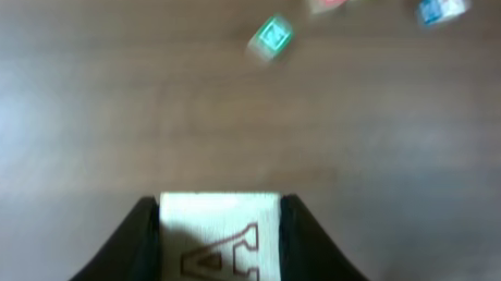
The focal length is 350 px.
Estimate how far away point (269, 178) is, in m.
0.37
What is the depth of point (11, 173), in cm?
33.3
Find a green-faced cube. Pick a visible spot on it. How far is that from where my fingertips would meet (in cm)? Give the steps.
Where the fingertips would meet: pixel (218, 216), depth ≈ 9.5 cm
Green-faced cube: pixel (268, 43), depth ≈ 35.8 cm
Ahead = object depth − fingertip depth = 35.8 − 9.5 = 26.3 cm
Right of the fingertips ≈ 4.8 cm
Down from the fingertips ≈ -8.3 cm
Distance = √(ahead² + right² + down²) = √(26.3² + 4.8² + (-8.3)²) = 28.0 cm
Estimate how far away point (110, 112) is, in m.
0.35
